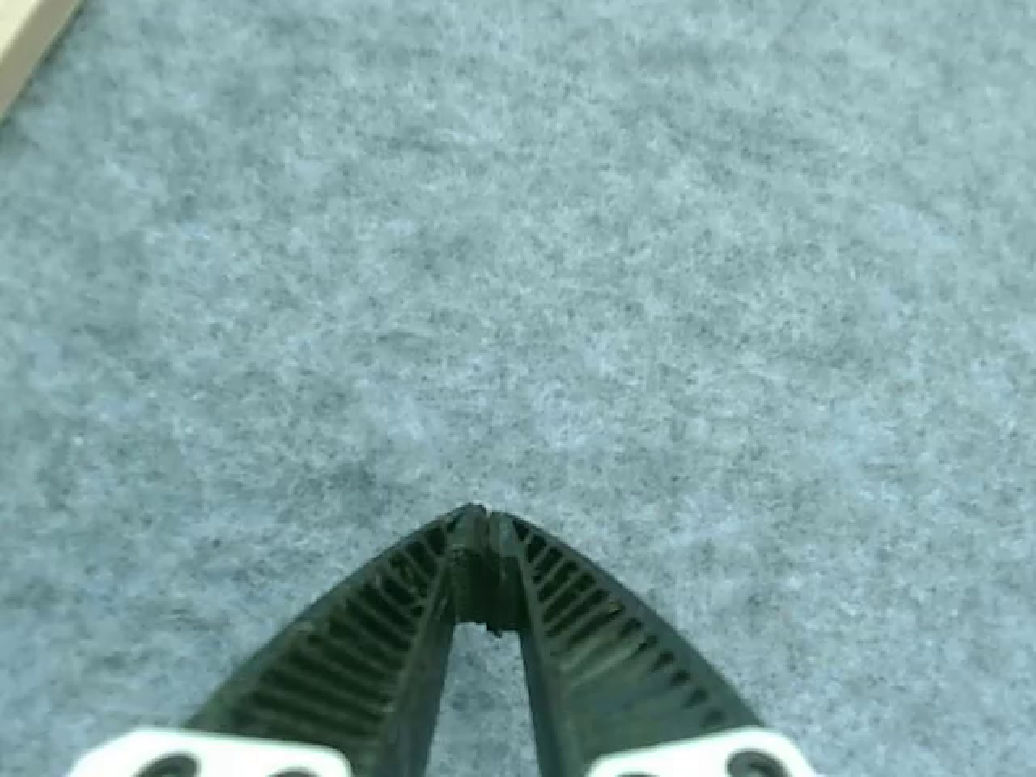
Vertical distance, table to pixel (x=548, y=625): 38 mm
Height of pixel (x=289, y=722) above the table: 49 mm
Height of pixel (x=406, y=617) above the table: 33 mm
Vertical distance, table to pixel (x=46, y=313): 0 mm
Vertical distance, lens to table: 135 mm
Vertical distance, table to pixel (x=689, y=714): 54 mm
